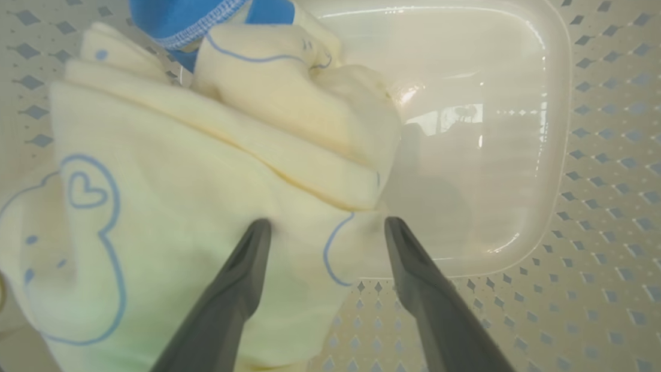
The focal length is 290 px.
* **the point at (388,9) or the point at (88,8) in front:** the point at (88,8)
* **range to the point at (489,124):** 20.0cm
* **sensor-to-point at (410,183) distance:** 21.1cm
* **Euclidean distance the point at (388,9) to the point at (489,124):** 10.0cm
